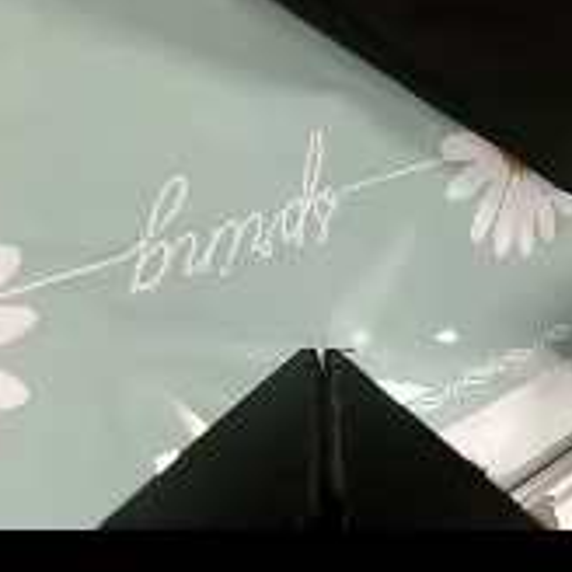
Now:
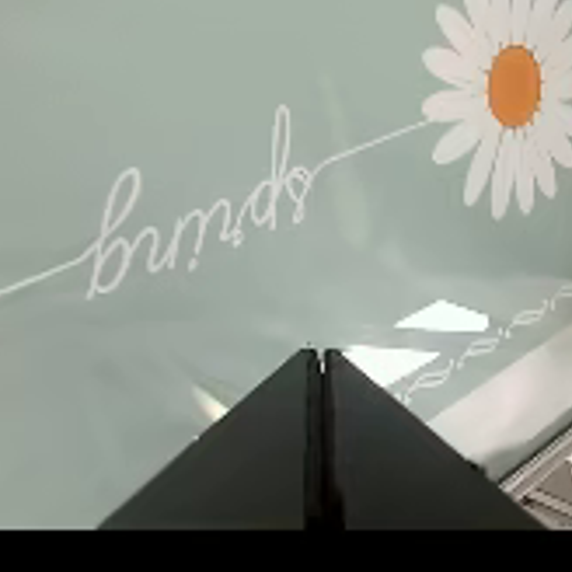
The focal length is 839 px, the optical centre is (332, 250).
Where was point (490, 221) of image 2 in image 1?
[492, 259]
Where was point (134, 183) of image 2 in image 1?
[180, 189]
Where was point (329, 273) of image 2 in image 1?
[345, 292]
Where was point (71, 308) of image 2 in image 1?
[113, 301]
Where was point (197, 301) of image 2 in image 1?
[225, 306]
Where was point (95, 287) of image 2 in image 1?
[137, 284]
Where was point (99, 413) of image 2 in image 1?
[127, 403]
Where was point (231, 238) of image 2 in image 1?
[261, 250]
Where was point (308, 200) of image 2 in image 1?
[332, 221]
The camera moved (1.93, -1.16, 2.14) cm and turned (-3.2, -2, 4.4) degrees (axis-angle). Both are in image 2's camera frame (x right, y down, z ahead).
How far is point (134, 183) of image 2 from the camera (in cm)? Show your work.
Match in image 1: (180, 189)
Lens distortion: small
Without the rotation = (180, 189) rotated by (3.2, 2, -4.4) degrees = (203, 153)
Parallax in x = 203 − 134 = 69 px
Pixels from centre = 203 − 332 = -129 px
Depth = (focal length × move right − pixels from centre × move ahead) / parallax = (839 × 1.93 − (-129) × 2.14) / 69 = (1619.27 − (-276.06)) / 69 = 1895.33 / 69 = 27.5 cm
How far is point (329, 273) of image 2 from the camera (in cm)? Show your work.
Match in image 1: (345, 292)
Lens distortion: small
Without the rotation = (345, 292) rotated by (3.2, 2, -4.4) degrees = (376, 243)
Parallax in x = 376 − 329 = 47 px
Pixels from centre = 376 − 332 = 44 px
Depth = (focal length × move right − pixels from centre × move ahead) / parallax = (839 × 1.93 − 44 × 2.14) / 47 = (1619.27 − 94.16) / 47 = 1525.11 / 47 = 32.4 cm
